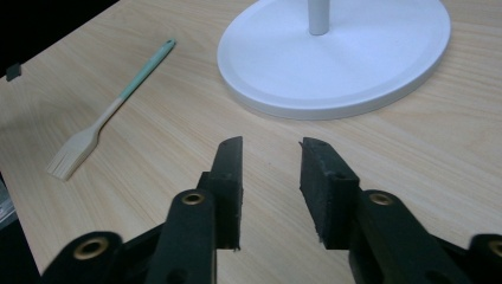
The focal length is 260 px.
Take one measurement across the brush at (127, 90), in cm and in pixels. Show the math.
Physical size ≈ 20.0 cm
Edges: (53, 175), (173, 39)
Apparent size = √((173 − 53)² + (175 − 39)²) = 181 px
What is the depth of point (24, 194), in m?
0.234
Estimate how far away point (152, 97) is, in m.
0.271
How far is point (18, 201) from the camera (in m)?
0.230
